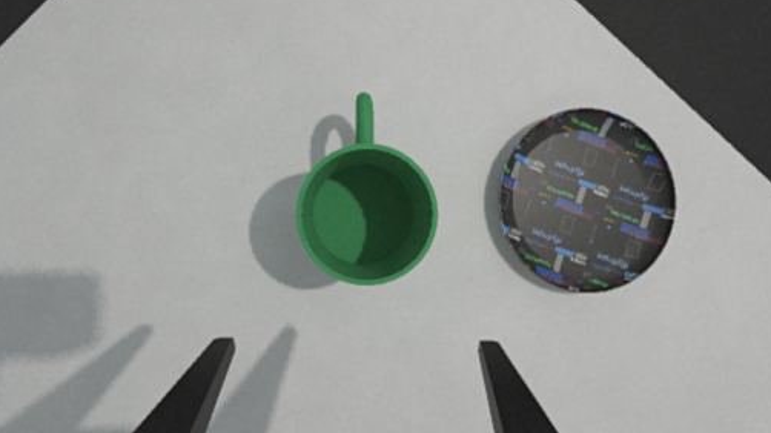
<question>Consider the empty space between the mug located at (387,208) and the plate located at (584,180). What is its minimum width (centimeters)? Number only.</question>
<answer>6</answer>
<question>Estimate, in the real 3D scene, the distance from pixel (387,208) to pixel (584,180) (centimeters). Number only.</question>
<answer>15</answer>
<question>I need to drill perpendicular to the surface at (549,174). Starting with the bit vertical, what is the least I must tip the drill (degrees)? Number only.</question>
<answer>0</answer>
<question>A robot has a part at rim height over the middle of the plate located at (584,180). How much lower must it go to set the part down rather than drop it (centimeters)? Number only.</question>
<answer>1</answer>
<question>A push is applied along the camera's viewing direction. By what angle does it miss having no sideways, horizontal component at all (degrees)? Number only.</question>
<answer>5</answer>
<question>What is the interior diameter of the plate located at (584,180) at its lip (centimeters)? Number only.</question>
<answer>13</answer>
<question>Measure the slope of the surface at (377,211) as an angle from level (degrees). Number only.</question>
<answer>0</answer>
